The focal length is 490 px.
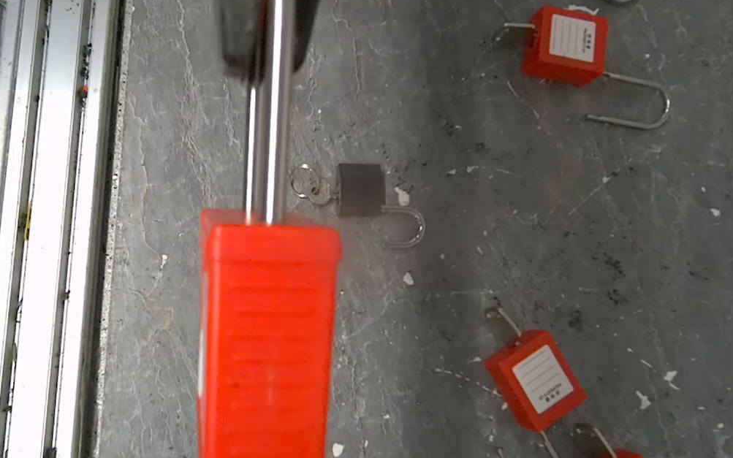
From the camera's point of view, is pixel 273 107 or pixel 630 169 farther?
pixel 630 169

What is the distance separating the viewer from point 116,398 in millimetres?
275

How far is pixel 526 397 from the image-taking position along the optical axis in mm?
325

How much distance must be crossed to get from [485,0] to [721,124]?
184mm

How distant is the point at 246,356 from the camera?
72mm

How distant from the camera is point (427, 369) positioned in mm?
333

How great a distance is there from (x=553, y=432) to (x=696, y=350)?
11.1 centimetres

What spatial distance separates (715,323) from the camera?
0.39m

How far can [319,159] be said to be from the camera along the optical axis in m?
0.34

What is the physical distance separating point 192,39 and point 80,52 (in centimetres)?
7.7

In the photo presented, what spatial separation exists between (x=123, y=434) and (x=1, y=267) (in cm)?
12.7

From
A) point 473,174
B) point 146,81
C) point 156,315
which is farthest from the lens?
point 473,174

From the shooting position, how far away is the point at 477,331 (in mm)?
347

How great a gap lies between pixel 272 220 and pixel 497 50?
13.56 inches

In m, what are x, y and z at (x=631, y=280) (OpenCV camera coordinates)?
(0.170, 0.034, 0.382)

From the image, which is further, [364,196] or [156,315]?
[364,196]

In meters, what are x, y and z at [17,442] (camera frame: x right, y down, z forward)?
(-0.212, 0.122, 0.255)

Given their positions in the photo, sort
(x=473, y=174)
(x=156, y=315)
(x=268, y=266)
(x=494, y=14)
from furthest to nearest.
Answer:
(x=494, y=14), (x=473, y=174), (x=156, y=315), (x=268, y=266)

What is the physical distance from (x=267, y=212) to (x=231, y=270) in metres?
0.01

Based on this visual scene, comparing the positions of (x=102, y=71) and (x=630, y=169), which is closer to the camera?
(x=102, y=71)

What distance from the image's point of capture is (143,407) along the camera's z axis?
27.9cm

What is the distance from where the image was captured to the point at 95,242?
291 mm

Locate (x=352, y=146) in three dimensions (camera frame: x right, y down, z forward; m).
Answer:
(-0.013, -0.052, 0.347)
